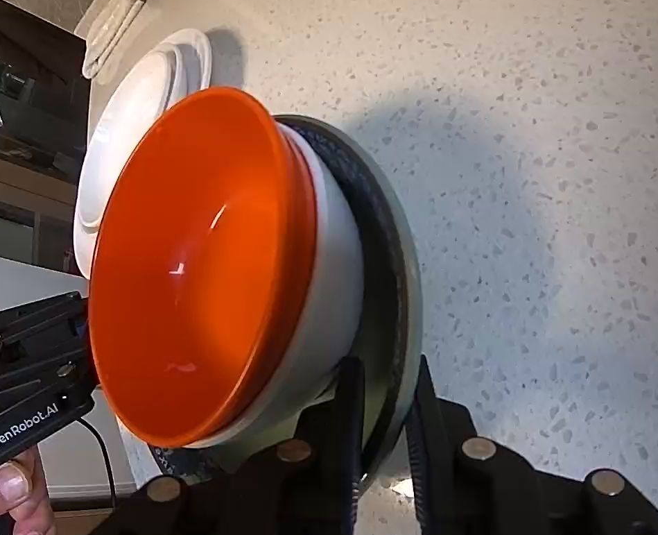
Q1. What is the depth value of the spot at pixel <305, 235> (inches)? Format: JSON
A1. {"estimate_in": 4}

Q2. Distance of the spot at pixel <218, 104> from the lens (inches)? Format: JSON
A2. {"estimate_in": 5}

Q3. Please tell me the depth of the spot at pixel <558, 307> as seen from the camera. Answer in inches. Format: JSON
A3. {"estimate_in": 5}

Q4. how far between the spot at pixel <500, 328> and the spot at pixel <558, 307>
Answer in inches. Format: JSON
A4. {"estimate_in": 1}

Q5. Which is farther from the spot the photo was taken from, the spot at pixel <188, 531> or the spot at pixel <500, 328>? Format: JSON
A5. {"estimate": "spot at pixel <500, 328>"}

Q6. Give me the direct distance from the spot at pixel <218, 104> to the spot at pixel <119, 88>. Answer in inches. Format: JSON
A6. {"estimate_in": 12}

